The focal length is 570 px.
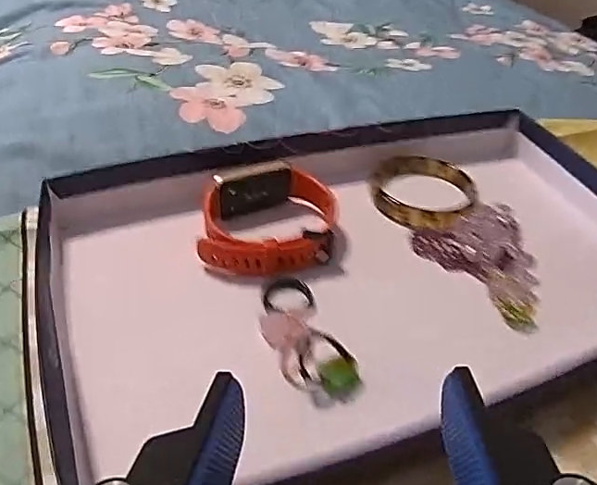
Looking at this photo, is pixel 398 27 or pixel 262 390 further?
pixel 398 27

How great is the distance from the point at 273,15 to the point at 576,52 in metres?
0.518

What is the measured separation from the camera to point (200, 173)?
11.82 inches

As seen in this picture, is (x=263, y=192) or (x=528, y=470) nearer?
(x=528, y=470)

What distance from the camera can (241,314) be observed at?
24.7 centimetres

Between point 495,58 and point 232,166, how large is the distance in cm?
62.6

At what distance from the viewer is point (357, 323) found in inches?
9.63

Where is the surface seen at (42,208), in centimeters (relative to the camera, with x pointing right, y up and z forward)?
(-12.3, 1.6, 25.3)

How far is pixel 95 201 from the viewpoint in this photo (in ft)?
0.935

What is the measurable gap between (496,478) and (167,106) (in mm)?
484

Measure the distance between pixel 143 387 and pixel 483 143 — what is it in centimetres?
26.2

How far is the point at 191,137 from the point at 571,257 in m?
0.333

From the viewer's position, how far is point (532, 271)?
0.903ft

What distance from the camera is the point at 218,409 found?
0.108m

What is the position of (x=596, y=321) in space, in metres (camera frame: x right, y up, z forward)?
(0.143, -0.039, 0.247)

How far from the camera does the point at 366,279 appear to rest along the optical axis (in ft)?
0.878

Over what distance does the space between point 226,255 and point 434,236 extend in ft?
0.348

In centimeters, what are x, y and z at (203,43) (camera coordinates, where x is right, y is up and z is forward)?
(-12.2, 24.8, 67.8)

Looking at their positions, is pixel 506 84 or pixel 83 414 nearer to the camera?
pixel 83 414

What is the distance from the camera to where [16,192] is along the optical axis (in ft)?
1.383

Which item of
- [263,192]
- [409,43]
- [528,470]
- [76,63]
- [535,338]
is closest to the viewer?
[528,470]

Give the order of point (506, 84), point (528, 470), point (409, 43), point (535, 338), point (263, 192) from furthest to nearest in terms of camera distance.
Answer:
point (409, 43)
point (506, 84)
point (263, 192)
point (535, 338)
point (528, 470)

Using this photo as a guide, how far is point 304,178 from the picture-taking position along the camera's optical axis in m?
0.296
